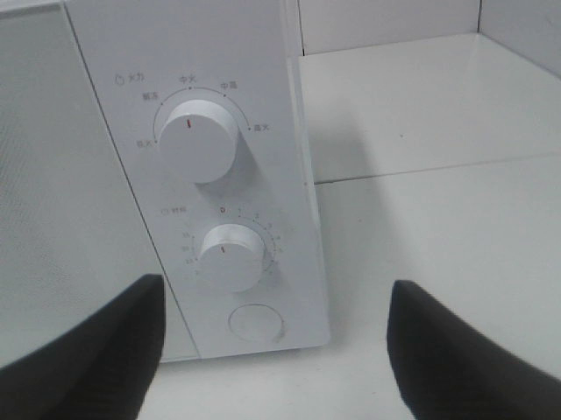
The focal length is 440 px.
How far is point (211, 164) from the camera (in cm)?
21.3
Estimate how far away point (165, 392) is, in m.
0.313
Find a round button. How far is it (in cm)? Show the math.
Location: (199, 133)
Edges: (180, 175), (219, 105)
Span in the image = sqrt((219 - 180)^2 + (175 - 105)^2) = 80 px
Actual span: about 4.0 cm
Distance = focal length * actual span / span in the image = 440 * 4.0 / 80 = 22.0 cm
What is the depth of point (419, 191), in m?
0.475
